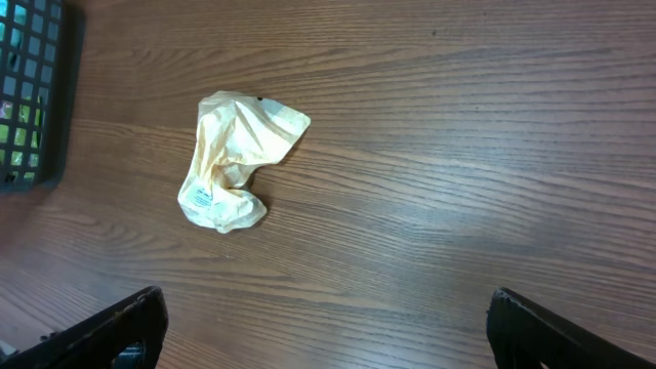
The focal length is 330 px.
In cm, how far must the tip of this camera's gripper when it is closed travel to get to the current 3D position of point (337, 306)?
30.2

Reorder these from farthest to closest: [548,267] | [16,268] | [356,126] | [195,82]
[16,268] → [195,82] → [356,126] → [548,267]

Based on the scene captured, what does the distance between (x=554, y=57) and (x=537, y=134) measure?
76 mm

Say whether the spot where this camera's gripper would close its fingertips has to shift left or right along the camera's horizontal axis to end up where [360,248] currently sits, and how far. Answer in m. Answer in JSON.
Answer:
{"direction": "right", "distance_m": 0.039}

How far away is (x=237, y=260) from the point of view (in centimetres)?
43.2

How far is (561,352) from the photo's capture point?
0.066m

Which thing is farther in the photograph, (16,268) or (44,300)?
(16,268)

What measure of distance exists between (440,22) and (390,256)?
0.857 ft

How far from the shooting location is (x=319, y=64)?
1.352 feet

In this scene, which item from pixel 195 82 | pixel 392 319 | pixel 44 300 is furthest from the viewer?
pixel 44 300

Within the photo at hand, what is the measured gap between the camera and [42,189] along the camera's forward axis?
605mm

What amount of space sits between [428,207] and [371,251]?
0.079m

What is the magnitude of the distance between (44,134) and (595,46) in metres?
0.757

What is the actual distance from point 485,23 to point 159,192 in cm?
47.6

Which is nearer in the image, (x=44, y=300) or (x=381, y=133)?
(x=381, y=133)

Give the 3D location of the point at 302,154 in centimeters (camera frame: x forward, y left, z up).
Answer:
(41.0, 2.7, 3.5)

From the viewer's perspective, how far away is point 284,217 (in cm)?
41.2

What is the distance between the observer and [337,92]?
40.0cm

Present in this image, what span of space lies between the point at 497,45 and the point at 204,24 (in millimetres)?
398

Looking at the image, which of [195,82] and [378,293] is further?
[195,82]

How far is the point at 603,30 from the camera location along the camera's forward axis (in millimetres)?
305

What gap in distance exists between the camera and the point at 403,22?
377 mm

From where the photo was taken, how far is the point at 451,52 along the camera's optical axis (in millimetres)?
354

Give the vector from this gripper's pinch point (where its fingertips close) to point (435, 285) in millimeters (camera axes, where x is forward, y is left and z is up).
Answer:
(245, -113, -71)

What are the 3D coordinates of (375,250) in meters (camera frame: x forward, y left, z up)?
(0.366, -0.055, -0.075)

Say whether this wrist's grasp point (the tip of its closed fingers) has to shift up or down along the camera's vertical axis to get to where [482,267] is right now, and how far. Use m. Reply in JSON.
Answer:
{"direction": "down", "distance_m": 0.048}

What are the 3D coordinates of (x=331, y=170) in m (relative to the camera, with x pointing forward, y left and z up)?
(0.394, -0.008, 0.014)
